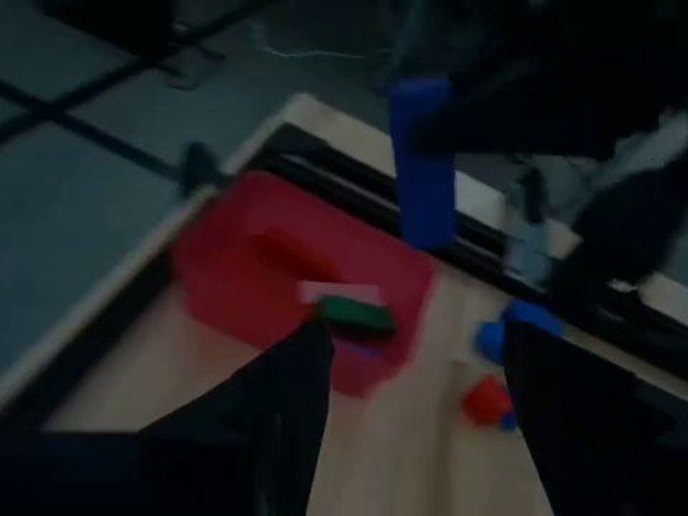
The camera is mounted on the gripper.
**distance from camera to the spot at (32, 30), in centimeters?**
Roughly 195.7cm from the viewpoint.

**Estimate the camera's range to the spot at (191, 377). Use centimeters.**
The camera is 34.1cm from the spot at (191, 377).

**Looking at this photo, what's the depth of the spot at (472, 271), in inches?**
Around 19.7in.

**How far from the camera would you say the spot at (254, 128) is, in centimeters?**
Maybe 195.9cm.

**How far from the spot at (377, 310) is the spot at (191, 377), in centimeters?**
Close to 15.5cm.

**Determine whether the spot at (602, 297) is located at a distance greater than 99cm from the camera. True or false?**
false

